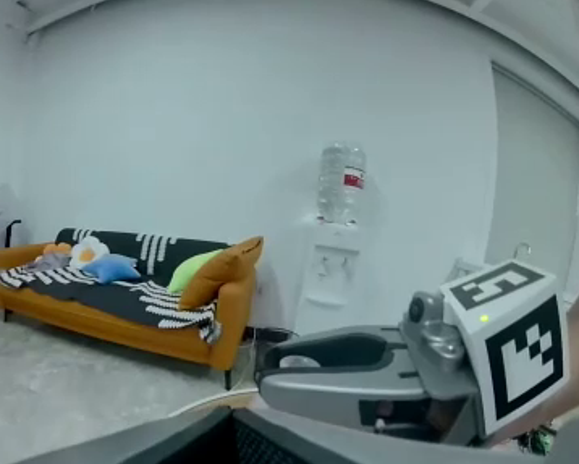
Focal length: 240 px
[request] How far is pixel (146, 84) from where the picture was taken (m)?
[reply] 1.623 meters
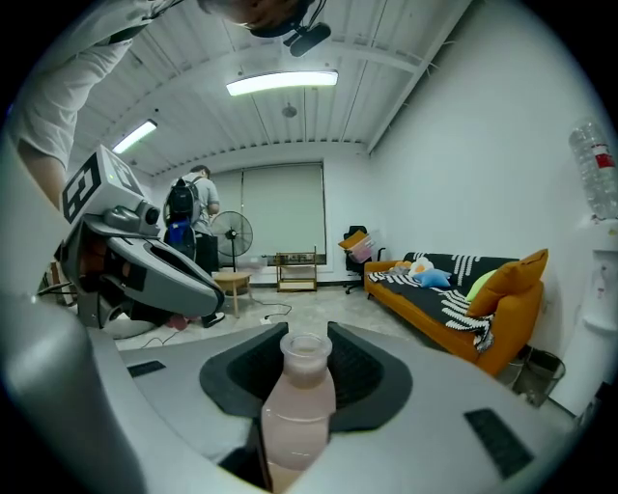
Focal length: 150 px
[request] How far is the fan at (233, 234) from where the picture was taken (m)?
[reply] 2.511 meters
